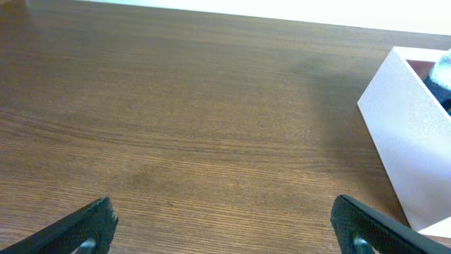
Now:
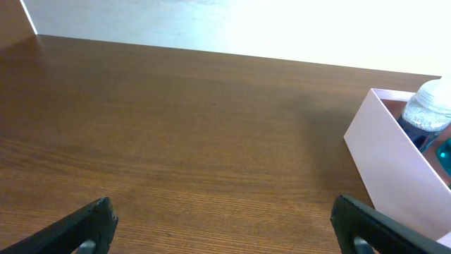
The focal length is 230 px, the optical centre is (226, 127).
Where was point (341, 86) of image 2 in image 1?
[356, 48]
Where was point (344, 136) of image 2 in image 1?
[358, 102]
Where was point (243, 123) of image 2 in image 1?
[248, 88]
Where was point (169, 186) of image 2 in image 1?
[170, 155]
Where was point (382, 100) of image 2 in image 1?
[407, 61]
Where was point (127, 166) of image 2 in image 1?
[125, 135]
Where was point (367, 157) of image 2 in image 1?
[383, 124]
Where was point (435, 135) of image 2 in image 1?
out of view
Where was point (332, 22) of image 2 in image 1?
out of view
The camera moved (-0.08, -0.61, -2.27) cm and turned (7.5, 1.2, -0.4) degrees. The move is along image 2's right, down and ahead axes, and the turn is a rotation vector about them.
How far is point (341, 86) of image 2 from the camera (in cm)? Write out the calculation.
In image 1: (356, 48)
Lens distortion: small
With the camera's turn undone = (356, 48) rotated by (-7.5, -1.2, 0.4) degrees = (346, 82)
Shift in x = 346 - 341 = 5 px, too small to triangulate
Estimated depth ≈ 51.2 cm
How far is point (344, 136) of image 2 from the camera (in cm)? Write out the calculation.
In image 1: (358, 102)
Lens distortion: small
With the camera's turn undone = (358, 102) rotated by (-7.5, -1.2, 0.4) degrees = (351, 133)
Shift in x = 351 - 344 = 7 px, too small to triangulate
Estimated depth ≈ 38.0 cm
